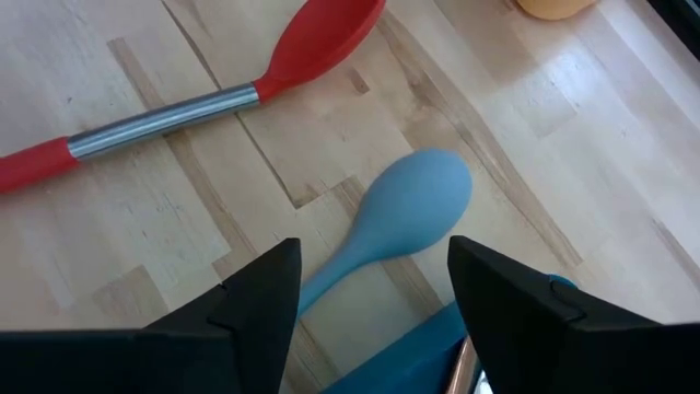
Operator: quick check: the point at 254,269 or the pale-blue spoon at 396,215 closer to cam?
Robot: Should be the point at 254,269.
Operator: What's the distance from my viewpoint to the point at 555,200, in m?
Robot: Maybe 0.25 m.
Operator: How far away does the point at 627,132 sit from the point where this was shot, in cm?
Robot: Estimated at 27 cm.
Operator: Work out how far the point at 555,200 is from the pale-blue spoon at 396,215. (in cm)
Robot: Approximately 12 cm.
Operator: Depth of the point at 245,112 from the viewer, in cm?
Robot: The point at 245,112 sits about 23 cm away.
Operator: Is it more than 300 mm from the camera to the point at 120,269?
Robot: no
